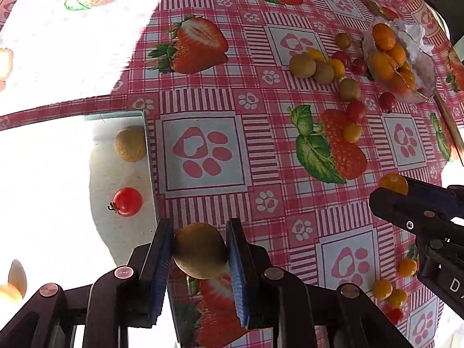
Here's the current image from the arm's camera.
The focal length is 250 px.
farther item, the yellow fruit located at (200, 255) vs the orange fruit located at (383, 35): The orange fruit
the red tomato located at (126, 203) camera depth: 174 millimeters
the red tomato located at (126, 203) aperture needed: 21 millimeters
